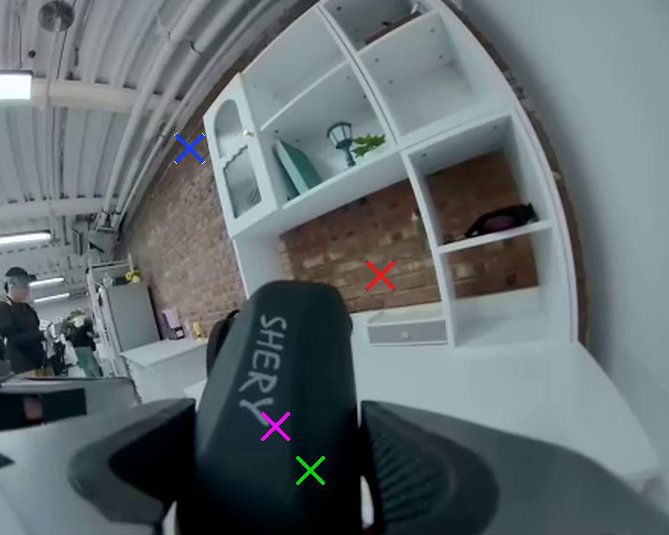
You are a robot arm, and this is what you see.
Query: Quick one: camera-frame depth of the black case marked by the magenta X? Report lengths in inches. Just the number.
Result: 2.2
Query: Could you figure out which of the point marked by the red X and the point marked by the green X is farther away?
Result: point marked by the red X
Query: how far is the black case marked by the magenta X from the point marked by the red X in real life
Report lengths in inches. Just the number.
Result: 35.4
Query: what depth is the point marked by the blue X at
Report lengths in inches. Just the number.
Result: 59.0
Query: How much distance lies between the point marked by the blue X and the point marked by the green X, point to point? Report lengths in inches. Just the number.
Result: 82.8
